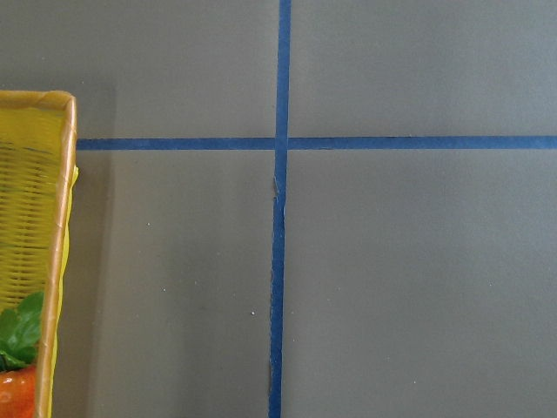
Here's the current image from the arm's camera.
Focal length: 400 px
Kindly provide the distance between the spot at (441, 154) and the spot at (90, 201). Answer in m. 0.299 m.
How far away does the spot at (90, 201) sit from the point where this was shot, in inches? 13.8 in.
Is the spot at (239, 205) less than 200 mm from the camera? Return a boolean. False
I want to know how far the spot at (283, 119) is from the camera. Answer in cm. 34.0 cm.
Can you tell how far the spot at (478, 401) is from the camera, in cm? 31.0 cm.
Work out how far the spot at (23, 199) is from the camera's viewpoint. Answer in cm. 35.0 cm.
